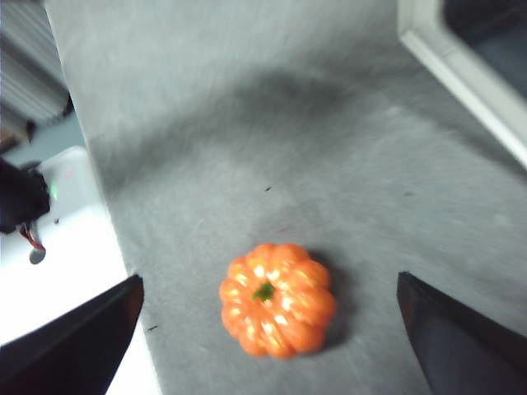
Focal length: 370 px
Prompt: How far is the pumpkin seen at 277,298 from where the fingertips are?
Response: 14.2cm.

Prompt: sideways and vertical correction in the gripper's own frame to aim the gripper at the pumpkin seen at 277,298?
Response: Right by 0.5cm, down by 8.8cm.

